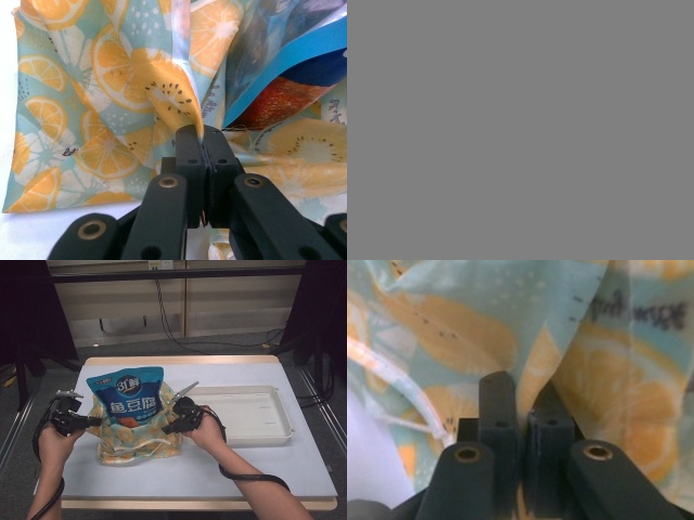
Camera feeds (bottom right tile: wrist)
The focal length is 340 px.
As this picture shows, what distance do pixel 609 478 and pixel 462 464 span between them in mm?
27

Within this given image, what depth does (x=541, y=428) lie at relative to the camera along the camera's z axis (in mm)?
77

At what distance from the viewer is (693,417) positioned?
0.115 metres

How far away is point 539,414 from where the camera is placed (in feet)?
0.270

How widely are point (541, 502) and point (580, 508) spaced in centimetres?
1.2

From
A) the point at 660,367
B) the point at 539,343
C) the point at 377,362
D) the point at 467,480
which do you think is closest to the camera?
the point at 467,480

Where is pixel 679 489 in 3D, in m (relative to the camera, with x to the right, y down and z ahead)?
(0.049, 0.031, 0.113)

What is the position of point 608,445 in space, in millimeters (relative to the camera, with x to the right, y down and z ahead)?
(18, 12, 75)

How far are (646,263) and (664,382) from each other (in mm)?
38

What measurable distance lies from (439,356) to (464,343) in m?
0.016

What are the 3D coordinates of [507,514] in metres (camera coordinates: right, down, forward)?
(-0.003, 0.029, 0.081)

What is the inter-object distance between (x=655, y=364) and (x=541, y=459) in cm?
5.7

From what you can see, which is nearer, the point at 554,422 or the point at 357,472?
the point at 554,422

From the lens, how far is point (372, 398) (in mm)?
166

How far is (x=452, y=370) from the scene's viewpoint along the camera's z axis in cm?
12.5

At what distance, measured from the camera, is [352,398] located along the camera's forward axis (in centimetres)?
18.0

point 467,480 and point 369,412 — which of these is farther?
point 369,412

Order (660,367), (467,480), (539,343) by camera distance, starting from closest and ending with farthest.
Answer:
(467,480) < (539,343) < (660,367)

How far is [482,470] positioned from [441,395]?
0.072 meters

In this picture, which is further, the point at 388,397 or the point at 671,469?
the point at 388,397

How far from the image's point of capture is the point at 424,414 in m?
0.137

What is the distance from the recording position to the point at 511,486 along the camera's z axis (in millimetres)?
79

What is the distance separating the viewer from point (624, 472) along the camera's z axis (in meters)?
0.066
